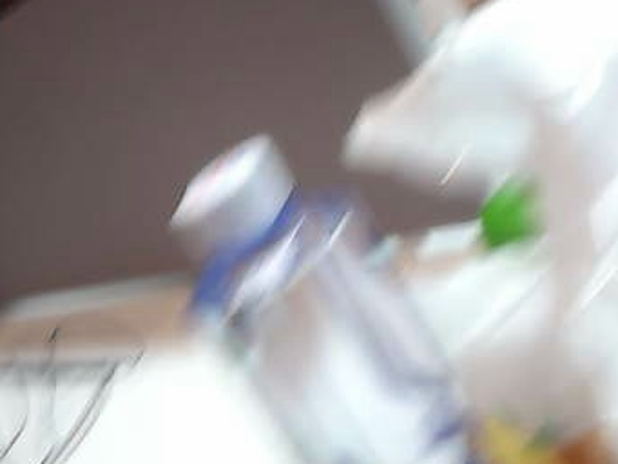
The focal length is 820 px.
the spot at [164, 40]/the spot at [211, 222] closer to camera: The spot at [211, 222].
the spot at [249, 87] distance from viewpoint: 637 mm.
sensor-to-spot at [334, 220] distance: 255 mm.
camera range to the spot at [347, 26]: 552 mm.
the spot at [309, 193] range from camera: 674 mm.
